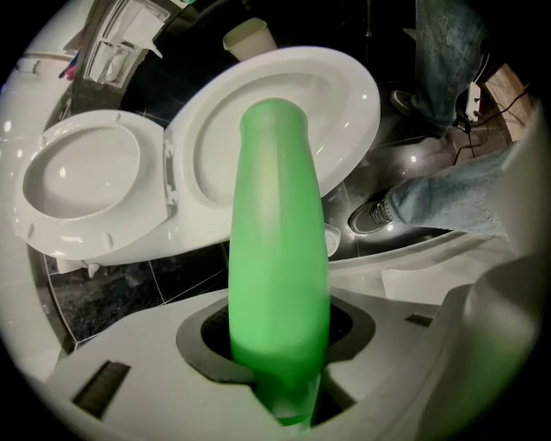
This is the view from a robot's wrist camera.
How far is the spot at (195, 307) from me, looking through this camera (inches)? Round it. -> 2
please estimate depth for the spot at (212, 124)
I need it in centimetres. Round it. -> 29
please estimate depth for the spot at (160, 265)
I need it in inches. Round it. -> 17
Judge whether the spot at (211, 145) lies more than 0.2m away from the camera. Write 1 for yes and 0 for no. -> 1
